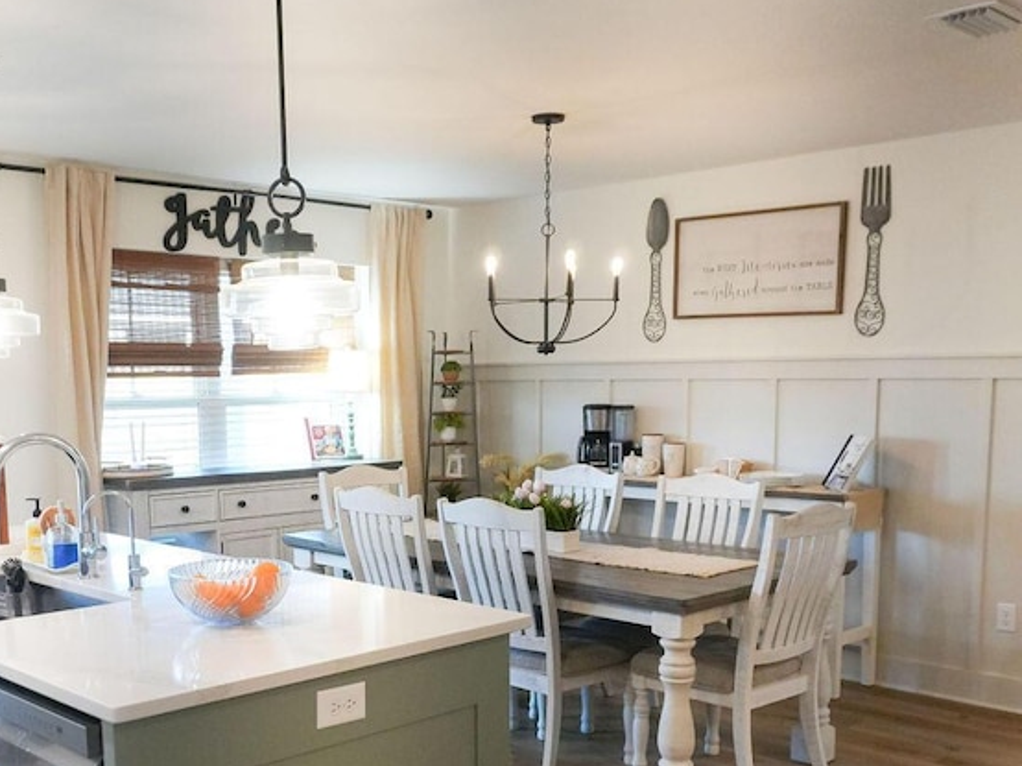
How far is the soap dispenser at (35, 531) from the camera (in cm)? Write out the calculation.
Edges: (31, 497), (34, 564)
Actual size: about 20.4 cm
Size in the image = sqrt((34 - 31)^2 + (564 - 497)^2) = 67 px
Focal length: about 1160 px
Distance from the camera = focal length * actual size / size in the image = 1160 * 20.4 / 67 = 353.2 cm
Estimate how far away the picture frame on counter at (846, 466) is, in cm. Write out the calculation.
Edges: (864, 435), (831, 492)
Actual size: about 29.3 cm
Size in the image = sqrt((864 - 831)^2 + (492 - 435)^2) = 66 px
Distance from the camera = focal length * actual size / size in the image = 1160 * 29.3 / 66 = 515.0 cm
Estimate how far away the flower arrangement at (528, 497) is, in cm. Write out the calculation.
Edges: (486, 465), (580, 521)
Actual size: about 39.8 cm
Size in the image = sqrt((580 - 486)^2 + (521 - 465)^2) = 109 px
Distance from the camera = focal length * actual size / size in the image = 1160 * 39.8 / 109 = 423.6 cm
